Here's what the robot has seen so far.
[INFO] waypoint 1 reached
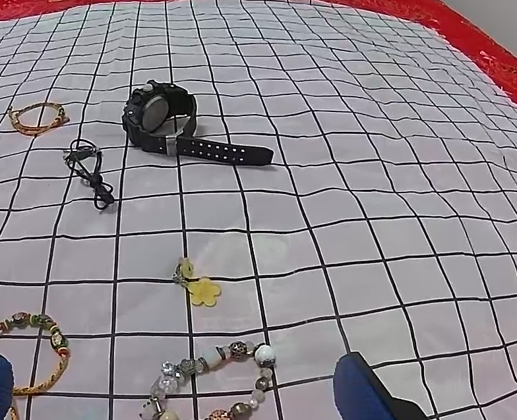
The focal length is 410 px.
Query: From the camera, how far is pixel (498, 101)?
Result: around 21.1 inches
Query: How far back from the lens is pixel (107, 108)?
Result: around 15.4 inches
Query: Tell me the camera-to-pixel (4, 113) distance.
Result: around 14.8 inches
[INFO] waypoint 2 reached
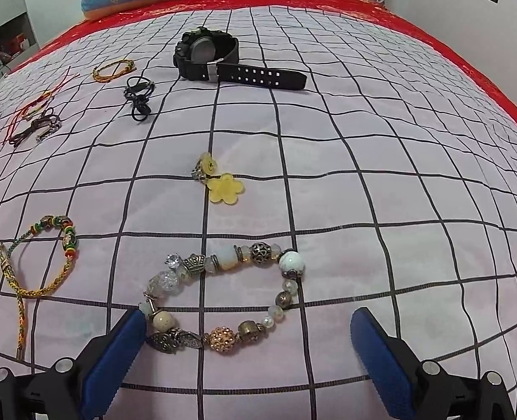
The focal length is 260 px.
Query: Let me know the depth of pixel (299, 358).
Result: around 3.7 inches
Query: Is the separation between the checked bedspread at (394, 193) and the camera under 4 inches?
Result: nope
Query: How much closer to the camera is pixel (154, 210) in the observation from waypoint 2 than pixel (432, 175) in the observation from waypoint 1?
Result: 9.2 inches
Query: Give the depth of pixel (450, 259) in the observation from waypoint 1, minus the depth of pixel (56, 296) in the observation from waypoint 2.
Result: 7.5 inches
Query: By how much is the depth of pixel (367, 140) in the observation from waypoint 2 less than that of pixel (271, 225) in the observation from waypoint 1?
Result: 4.9 inches
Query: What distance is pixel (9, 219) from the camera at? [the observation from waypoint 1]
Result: around 10.7 inches
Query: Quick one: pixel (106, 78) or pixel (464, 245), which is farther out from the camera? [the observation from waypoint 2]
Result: pixel (106, 78)
